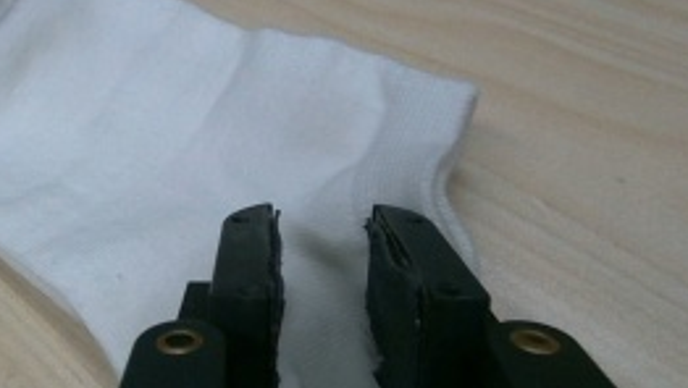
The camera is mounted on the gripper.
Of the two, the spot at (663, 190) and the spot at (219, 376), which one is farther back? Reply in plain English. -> Looking at the spot at (663, 190) and the spot at (219, 376), the one further back is the spot at (663, 190).
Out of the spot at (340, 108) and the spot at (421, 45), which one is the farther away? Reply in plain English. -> Out of the spot at (340, 108) and the spot at (421, 45), the one further from the camera is the spot at (421, 45).
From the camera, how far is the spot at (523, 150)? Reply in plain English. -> The distance from the camera to the spot at (523, 150) is 13.4 cm.
